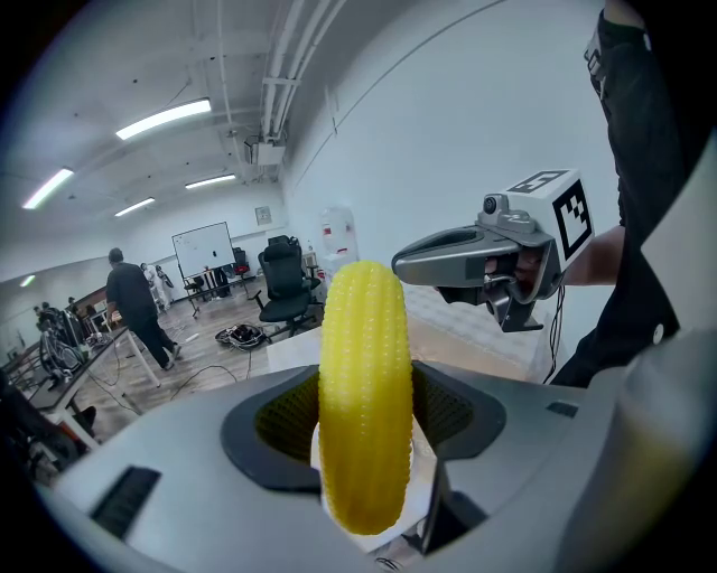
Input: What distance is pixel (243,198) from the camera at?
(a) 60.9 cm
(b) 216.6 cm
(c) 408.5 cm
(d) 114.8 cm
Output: c
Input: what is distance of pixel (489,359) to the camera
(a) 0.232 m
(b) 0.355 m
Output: b
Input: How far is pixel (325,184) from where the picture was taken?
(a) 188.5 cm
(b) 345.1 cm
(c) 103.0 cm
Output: a
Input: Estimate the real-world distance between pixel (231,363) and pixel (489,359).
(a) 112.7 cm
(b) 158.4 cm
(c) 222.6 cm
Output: c
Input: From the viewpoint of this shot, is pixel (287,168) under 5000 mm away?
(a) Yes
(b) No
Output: a
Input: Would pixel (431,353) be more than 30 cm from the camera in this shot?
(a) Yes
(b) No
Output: a
